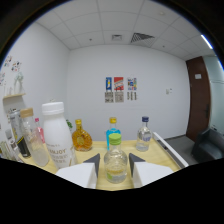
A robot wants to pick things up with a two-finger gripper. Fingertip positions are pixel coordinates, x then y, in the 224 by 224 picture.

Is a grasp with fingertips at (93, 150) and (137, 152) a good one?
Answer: Yes

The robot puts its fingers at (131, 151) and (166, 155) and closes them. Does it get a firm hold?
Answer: No

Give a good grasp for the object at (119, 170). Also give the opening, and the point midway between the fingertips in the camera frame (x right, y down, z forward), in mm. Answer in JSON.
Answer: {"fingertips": [[102, 154], [127, 154]], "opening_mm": 37, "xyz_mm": [4, 62, 119]}

